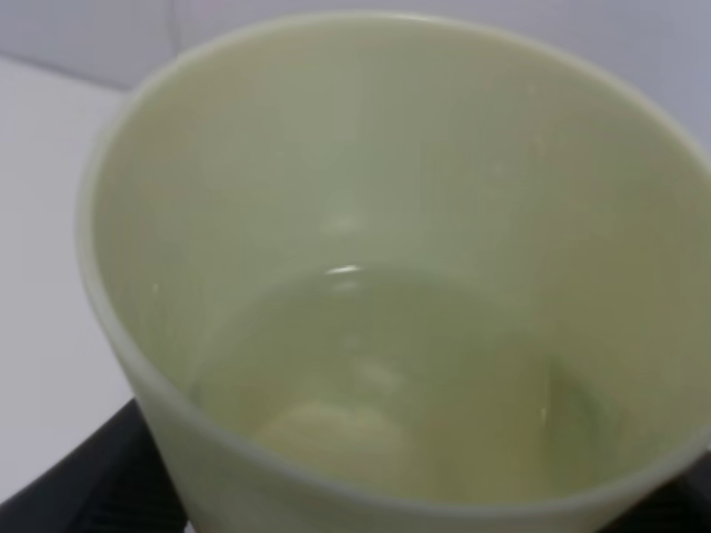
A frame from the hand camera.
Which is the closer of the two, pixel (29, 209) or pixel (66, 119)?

Pixel (29, 209)

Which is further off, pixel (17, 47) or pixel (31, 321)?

Pixel (17, 47)

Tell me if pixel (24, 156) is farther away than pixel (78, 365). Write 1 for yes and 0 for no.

1

